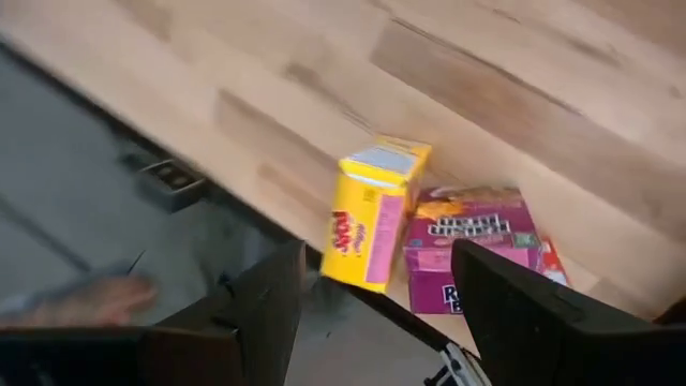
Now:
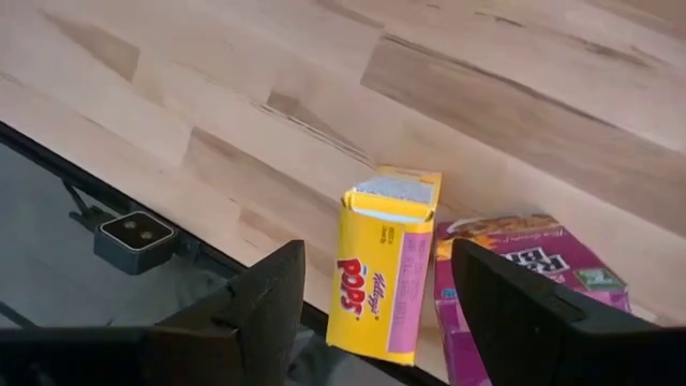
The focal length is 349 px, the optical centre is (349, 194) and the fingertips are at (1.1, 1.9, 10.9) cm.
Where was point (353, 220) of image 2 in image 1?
[345, 182]
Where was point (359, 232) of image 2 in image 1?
[349, 191]
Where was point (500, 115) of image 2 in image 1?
[488, 98]
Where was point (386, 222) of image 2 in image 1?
[369, 186]
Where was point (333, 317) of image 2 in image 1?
[326, 254]
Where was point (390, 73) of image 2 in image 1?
[395, 53]
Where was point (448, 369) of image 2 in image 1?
[410, 300]
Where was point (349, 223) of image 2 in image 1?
[342, 184]
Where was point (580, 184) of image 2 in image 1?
[549, 165]
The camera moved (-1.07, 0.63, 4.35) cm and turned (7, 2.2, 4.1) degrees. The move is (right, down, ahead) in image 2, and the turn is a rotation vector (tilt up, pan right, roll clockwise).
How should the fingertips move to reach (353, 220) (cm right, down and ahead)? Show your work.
Match in image 1: (345, 182)
Lens distortion: small
With the camera's turn undone = (345, 182) rotated by (-7, -2.2, -4.1) degrees = (332, 226)
Shift in x = 332 - 353 = -21 px
Pixels from centre = 332 - 349 = -17 px
Depth = (focal length * move right - pixels from centre * move ahead) / shift = (349 * (-1.07) - (-17) * 4.35) / (-21) = (-373.43 - (-73.95)) / (-21) = -299.48 / (-21) = 14.3 cm
Right of the camera = (x - centre x) * depth / focal length = (353 - 349) * 14.3 / 349 = 0.2 cm
Down from the camera = (y - centre y) * depth / focal length = (220 - 194) * 14.3 / 349 = 1.1 cm
Offset = (right, down, depth) - fingertips = (0.2, 1.1, 14.3) - (1.1, 1.9, 10.9) = (-0.9, -0.8, 3.4) cm
Between the fingers? no
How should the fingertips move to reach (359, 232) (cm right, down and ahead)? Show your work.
Match in image 1: (349, 191)
Lens distortion: small
With the camera's turn undone = (349, 191) rotated by (-7, -2.2, -4.1) degrees = (337, 234)
Shift in x = 337 - 359 = -22 px
Pixels from centre = 337 - 349 = -12 px
Depth = (focal length * move right - pixels from centre * move ahead) / shift = (349 * (-1.07) - (-12) * 4.35) / (-22) = (-373.43 - (-52.2)) / (-22) = -321.23 / (-22) = 14.6 cm
Right of the camera = (x - centre x) * depth / focal length = (359 - 349) * 14.6 / 349 = 0.4 cm
Down from the camera = (y - centre y) * depth / focal length = (232 - 194) * 14.6 / 349 = 1.6 cm
Offset = (right, down, depth) - fingertips = (0.4, 1.6, 14.6) - (1.1, 1.9, 10.9) = (-0.7, -0.3, 3.7) cm
Between the fingers? no
